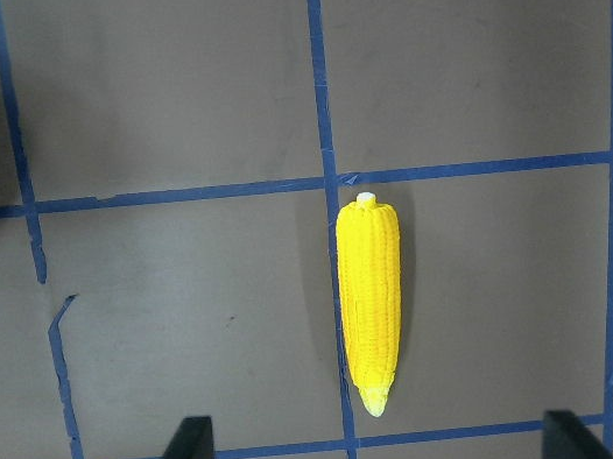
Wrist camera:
Looking through the wrist camera, the vertical separation between the gripper's forward line and the corn near (367, 228) is 3.4 cm up.
